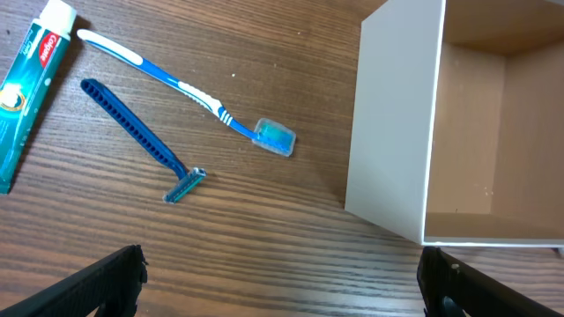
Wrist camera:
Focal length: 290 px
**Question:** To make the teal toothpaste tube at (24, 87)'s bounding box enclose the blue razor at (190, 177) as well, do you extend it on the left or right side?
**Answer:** Right

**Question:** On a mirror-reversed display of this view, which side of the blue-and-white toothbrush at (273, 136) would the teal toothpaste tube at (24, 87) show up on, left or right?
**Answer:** Right

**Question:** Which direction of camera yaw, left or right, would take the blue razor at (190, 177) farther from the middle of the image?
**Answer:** Right

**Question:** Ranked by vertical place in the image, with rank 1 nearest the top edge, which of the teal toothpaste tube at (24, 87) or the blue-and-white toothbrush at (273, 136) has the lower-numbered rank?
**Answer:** The teal toothpaste tube

